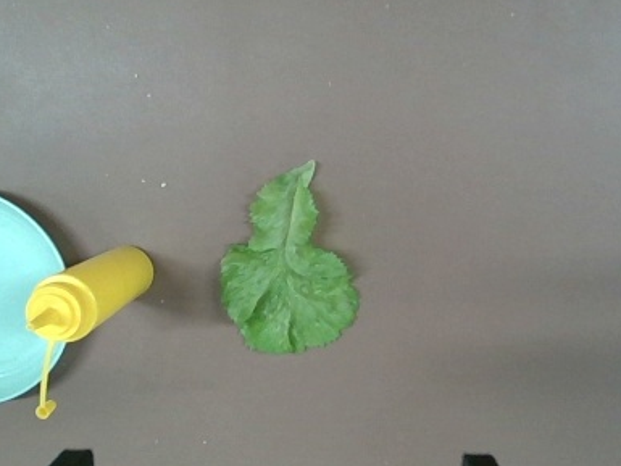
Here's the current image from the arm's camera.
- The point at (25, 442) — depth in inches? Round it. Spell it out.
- twenty-three inches
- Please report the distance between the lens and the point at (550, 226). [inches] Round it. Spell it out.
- twenty-one inches
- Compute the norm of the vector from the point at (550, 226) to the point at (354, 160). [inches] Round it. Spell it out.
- seven inches
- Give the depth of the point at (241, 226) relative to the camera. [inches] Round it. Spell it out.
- twenty-two inches
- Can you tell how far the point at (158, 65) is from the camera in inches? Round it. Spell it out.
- twenty-one inches
